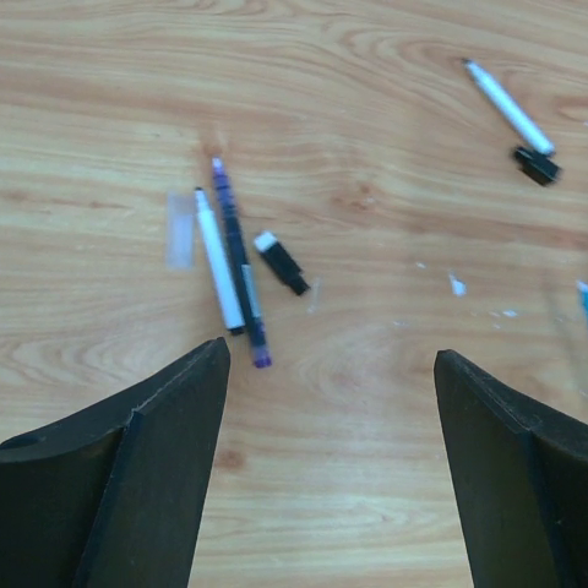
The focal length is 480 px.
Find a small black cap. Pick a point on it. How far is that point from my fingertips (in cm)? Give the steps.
Where the fingertips would meet: at (329, 358), depth ~ 14.9 cm
Small black cap: at (535, 164), depth ~ 31.2 cm
Forward = object depth - fingertip depth = 31.2 - 14.9 = 16.3 cm
Right of the fingertips ~ 13.5 cm
Down from the fingertips ~ -10.6 cm
Total distance = sqrt(forward**2 + right**2 + down**2) = sqrt(16.3**2 + 13.5**2 + (-10.6)**2) = 23.7 cm
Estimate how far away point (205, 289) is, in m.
0.27
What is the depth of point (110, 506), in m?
0.07
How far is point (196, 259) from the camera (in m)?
0.27
